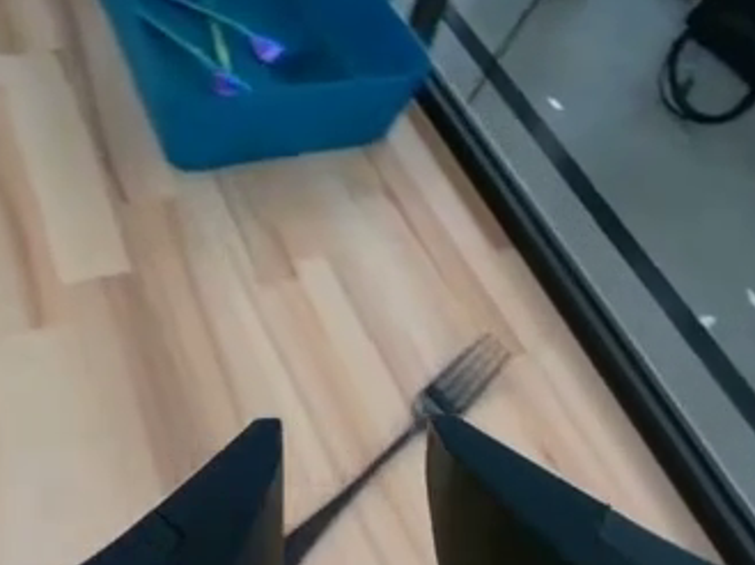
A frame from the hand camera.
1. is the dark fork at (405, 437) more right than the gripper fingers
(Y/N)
Y
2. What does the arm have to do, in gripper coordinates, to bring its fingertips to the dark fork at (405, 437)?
5.1 cm to the right, 15.0 cm down, 26.5 cm forward
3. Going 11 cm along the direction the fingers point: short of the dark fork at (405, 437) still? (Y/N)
Y
